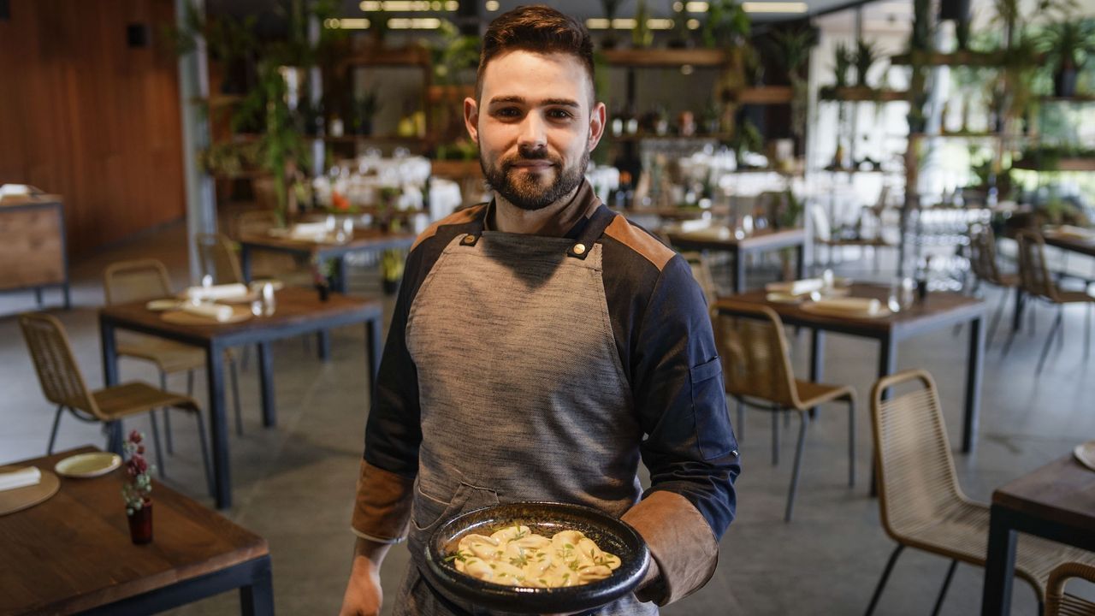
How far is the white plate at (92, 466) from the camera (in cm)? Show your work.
Opposite edges: (54, 467), (121, 463)
Physical size ≈ 16.8 cm
Apparent size = sqrt((121 - 54)^2 + (467 - 463)^2) = 67 px
Focal length ≈ 980 px
Distance = focal length * physical size / apparent size = 980 * 16.8 / 67 = 245.7 cm
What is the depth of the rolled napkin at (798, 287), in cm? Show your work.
Opposite edges: (766, 291), (824, 283)
Physical size ≈ 28.1 cm
Apparent size = sqrt((824 - 766)^2 + (291 - 283)^2) = 59 px
Distance = focal length * physical size / apparent size = 980 * 28.1 / 59 = 466.7 cm
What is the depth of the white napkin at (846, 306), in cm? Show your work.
Opposite edges: (812, 304), (881, 307)
Physical size ≈ 30.0 cm
Apparent size = sqrt((881 - 812)^2 + (307 - 304)^2) = 69 px
Distance = focal length * physical size / apparent size = 980 * 30.0 / 69 = 426.1 cm
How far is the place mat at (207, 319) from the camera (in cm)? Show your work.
Opposite edges: (160, 316), (252, 313)
Physical size ≈ 37.5 cm
Apparent size = sqrt((252 - 160)^2 + (316 - 313)^2) = 92 px
Distance = focal length * physical size / apparent size = 980 * 37.5 / 92 = 399.5 cm
